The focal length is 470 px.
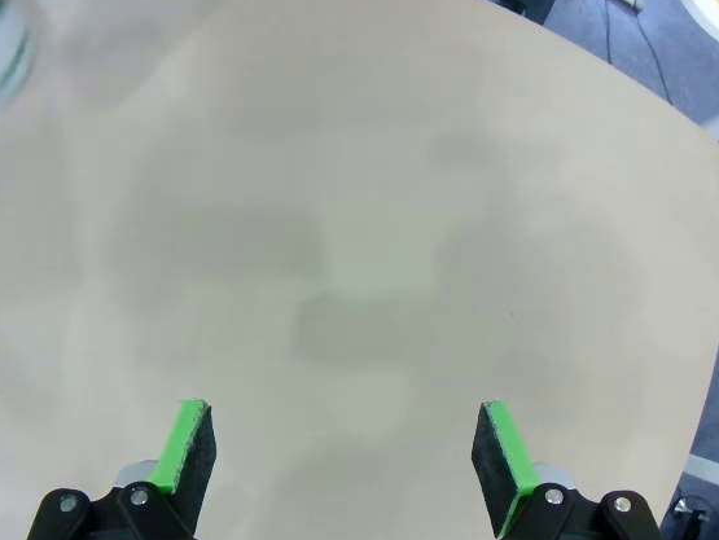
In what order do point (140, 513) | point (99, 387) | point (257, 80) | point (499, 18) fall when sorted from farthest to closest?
point (499, 18) > point (257, 80) > point (99, 387) > point (140, 513)

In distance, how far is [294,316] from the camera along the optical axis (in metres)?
0.25

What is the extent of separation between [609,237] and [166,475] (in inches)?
11.38

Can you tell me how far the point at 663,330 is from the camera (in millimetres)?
278

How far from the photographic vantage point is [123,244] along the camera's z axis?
0.807ft

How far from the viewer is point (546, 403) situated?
262 millimetres

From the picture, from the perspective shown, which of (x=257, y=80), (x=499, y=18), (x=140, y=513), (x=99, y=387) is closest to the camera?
(x=140, y=513)

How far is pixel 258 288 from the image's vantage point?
0.826 feet

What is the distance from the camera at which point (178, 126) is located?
25.7 centimetres

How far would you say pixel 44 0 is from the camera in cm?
25.7

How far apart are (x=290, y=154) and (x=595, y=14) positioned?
5.221 ft

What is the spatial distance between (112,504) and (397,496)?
196 millimetres

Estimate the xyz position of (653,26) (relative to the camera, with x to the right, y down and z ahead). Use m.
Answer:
(1.110, -0.934, 1.348)

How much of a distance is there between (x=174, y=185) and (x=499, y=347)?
8.30 inches

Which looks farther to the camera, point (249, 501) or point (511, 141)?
point (511, 141)

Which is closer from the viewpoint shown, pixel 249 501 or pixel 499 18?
pixel 249 501

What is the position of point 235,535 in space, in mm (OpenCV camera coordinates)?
(-72, 153, 233)

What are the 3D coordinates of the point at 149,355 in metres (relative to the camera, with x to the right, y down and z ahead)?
(-0.117, 0.047, 0.240)

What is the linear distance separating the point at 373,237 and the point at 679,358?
23.7 cm

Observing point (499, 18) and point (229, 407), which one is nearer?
point (229, 407)

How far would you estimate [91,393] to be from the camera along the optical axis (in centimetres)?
23.4

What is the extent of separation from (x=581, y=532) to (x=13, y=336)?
0.991 feet

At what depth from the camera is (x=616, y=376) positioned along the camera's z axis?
0.27 meters
